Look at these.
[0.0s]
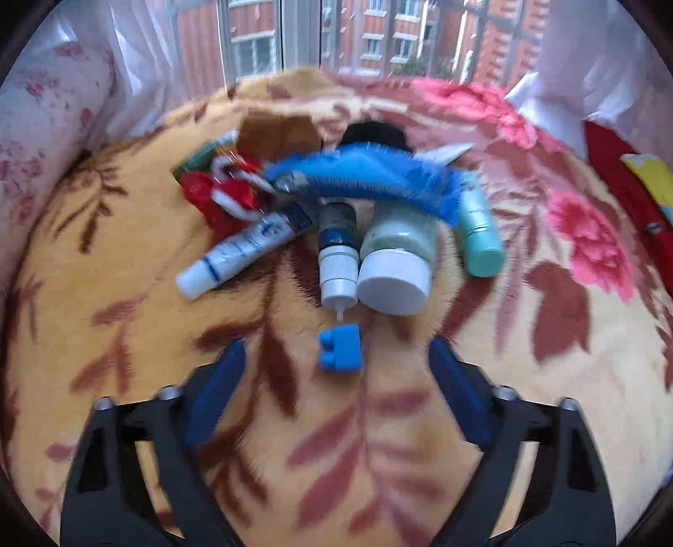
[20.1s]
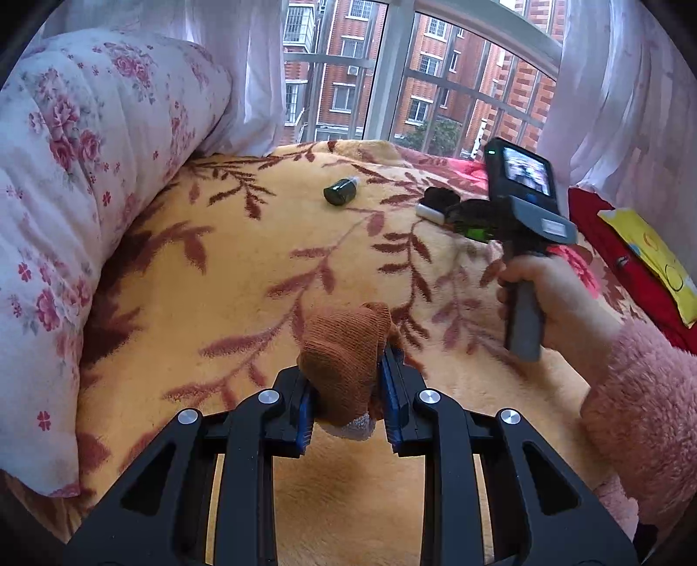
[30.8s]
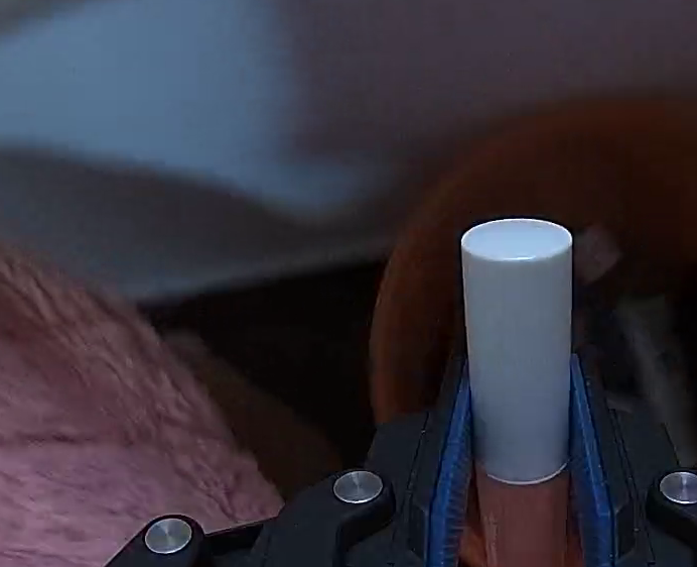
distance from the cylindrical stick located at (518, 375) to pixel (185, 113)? 17.4cm.
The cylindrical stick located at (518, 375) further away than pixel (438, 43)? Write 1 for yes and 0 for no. 0
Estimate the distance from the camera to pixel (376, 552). 7.6cm.
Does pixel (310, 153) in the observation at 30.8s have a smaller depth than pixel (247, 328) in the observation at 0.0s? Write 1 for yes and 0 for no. 0
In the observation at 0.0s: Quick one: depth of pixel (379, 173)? 12.6cm.
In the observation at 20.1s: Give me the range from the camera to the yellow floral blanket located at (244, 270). 24.3cm.
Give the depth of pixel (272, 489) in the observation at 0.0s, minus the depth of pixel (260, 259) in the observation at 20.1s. -17.2cm.
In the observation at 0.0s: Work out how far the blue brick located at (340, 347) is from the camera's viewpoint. 11.1cm.
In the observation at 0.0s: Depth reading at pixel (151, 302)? 12.9cm.
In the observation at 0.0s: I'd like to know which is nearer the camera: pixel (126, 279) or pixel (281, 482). Pixel (281, 482).
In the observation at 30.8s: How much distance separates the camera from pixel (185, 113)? 22.5cm.
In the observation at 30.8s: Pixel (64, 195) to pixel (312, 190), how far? 13.0cm.
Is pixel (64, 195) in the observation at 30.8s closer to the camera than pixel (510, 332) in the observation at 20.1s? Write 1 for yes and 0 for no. 0
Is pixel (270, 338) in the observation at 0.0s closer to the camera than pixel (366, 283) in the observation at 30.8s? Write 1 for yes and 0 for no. 1
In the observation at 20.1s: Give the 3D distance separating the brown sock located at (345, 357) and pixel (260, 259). 19.6cm.
